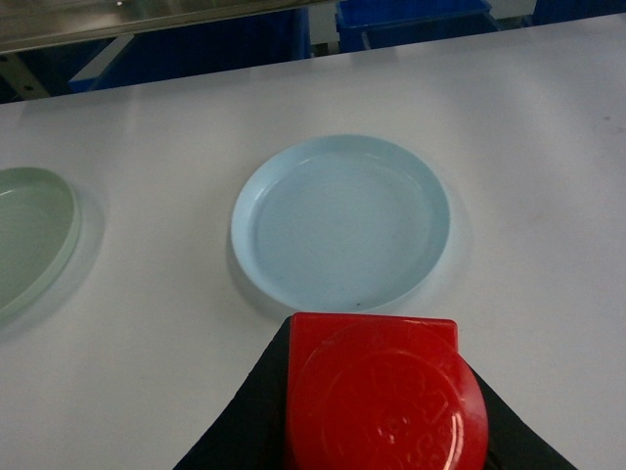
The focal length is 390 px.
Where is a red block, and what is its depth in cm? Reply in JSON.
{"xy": [377, 391], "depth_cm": 6.1}
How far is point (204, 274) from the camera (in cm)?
33.2
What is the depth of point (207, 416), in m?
0.270
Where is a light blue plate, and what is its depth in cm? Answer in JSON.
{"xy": [250, 211], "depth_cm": 35.3}
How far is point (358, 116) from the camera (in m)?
0.419
